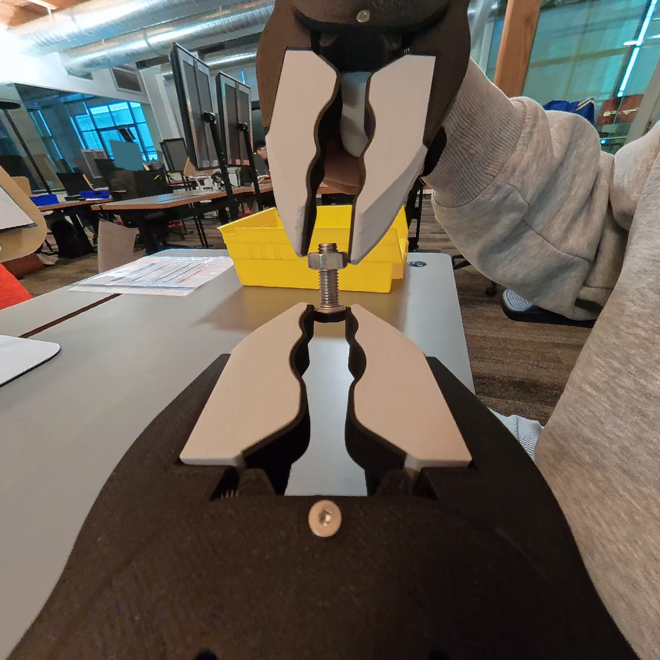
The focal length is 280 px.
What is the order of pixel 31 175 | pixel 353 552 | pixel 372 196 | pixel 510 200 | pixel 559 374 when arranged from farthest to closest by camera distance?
pixel 31 175 > pixel 559 374 > pixel 510 200 > pixel 372 196 > pixel 353 552

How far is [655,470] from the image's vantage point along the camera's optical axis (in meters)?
0.126

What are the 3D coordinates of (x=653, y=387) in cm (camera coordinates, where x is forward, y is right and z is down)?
(13.2, 15.4, 2.8)

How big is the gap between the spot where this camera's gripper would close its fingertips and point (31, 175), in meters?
7.348

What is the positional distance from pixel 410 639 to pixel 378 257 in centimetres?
39.7

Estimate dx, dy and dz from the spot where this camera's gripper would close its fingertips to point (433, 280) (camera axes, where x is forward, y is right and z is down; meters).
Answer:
(0.322, 0.176, -0.074)

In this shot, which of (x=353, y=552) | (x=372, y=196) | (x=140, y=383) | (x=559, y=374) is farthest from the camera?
(x=559, y=374)

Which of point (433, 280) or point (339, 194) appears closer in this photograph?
point (433, 280)

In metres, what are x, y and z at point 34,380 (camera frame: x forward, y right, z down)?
(0.310, -0.331, 0.056)

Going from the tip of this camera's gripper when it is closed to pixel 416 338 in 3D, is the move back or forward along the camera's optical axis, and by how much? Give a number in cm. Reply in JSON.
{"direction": "forward", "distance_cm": 18.3}

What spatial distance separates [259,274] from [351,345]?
411 millimetres

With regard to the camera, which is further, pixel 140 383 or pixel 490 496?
pixel 140 383

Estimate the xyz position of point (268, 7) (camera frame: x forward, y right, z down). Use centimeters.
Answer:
(393.4, -87.2, -458.4)

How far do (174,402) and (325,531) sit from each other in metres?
0.053

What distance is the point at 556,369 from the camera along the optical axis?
120.9 centimetres

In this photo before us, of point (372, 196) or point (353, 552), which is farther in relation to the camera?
point (372, 196)

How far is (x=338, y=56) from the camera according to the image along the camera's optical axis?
13.2 centimetres

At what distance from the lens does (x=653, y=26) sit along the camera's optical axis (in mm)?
3631

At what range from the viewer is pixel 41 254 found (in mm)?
3959

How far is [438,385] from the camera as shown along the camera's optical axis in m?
0.083

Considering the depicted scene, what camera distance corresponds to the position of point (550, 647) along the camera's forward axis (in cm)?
3.7

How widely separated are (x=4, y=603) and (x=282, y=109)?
28.5 centimetres

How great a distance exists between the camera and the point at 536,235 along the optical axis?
23.7 cm

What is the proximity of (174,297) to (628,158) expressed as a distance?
0.578m

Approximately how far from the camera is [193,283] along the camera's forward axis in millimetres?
538

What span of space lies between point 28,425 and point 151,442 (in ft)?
0.985

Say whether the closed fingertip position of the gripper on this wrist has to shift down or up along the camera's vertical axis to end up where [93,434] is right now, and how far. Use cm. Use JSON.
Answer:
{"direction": "down", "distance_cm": 9.9}
